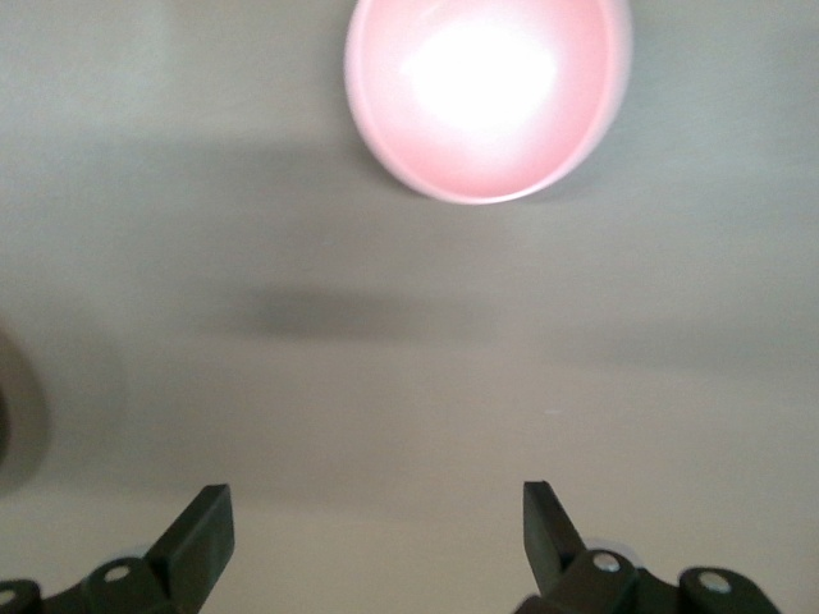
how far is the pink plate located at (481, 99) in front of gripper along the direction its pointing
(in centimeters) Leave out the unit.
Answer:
14.9
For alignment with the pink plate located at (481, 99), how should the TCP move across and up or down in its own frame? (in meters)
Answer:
right by 0.053, up by 0.168
